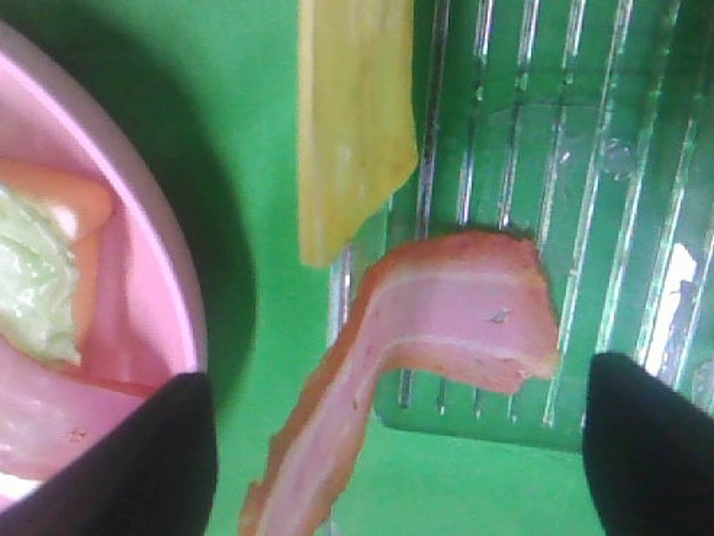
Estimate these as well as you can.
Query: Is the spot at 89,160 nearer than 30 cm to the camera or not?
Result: Yes.
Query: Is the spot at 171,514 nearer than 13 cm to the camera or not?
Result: Yes.
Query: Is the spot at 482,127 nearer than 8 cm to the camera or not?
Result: No.
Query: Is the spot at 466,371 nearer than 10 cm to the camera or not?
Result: No.
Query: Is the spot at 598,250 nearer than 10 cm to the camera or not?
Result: No.
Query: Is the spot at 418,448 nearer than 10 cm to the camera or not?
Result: No.
